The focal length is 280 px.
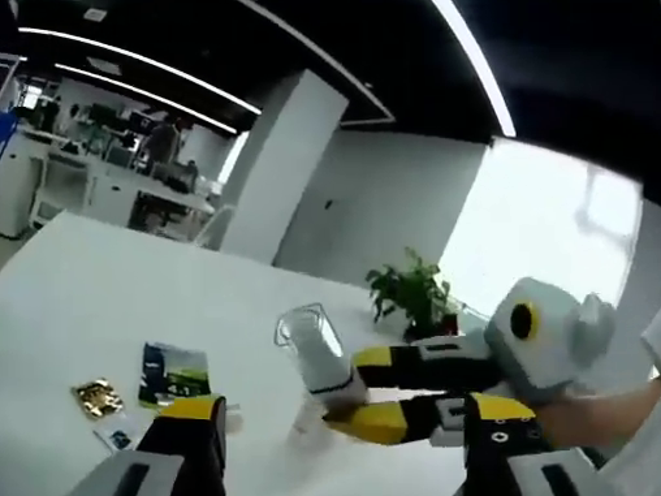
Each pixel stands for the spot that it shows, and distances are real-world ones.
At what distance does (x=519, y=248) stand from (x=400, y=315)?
5.756 ft

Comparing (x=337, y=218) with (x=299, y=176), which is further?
(x=337, y=218)

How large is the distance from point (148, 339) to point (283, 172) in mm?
2835

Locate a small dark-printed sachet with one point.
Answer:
[120,438]

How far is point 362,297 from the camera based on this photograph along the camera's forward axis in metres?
1.569

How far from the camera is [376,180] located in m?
3.392

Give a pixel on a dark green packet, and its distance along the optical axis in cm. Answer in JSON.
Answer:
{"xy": [173, 370], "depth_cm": 36.3}

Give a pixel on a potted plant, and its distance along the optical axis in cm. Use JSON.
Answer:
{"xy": [413, 293], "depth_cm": 105.5}

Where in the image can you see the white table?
(68, 287)

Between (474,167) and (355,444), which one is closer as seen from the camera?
(355,444)

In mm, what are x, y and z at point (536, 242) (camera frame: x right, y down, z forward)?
(1846, -92, 1981)

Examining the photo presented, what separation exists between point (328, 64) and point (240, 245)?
2.349 metres

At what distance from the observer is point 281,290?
3.417ft

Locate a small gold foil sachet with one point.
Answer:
[96, 397]

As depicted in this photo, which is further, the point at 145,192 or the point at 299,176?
the point at 299,176

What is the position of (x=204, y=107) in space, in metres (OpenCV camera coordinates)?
(-2.647, -2.990, 4.832)

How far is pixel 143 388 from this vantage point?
29.1 cm

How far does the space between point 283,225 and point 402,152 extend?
172.9 centimetres

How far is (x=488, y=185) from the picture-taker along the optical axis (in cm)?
242.0

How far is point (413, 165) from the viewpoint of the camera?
3.088 m

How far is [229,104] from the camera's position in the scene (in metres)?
4.960

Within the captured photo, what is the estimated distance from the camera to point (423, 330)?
3.586 ft

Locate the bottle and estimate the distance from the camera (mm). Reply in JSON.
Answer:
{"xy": [315, 352], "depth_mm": 136}
